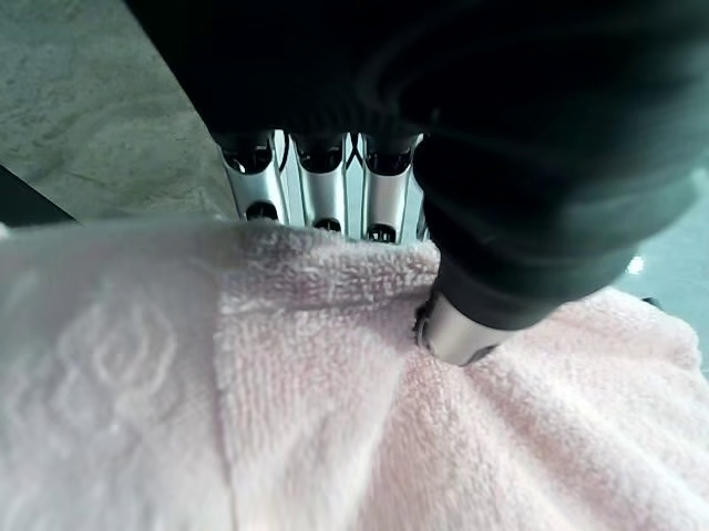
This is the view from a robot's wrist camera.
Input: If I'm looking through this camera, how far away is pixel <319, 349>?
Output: 119 millimeters.
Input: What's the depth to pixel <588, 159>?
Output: 46 millimeters.
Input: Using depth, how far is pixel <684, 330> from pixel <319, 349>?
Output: 128 millimeters.
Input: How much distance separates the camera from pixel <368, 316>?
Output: 120 millimeters.
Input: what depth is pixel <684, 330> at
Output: 124 millimeters.
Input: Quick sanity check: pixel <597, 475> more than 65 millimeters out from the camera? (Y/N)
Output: Y.
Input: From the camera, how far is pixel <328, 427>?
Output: 111 millimeters.
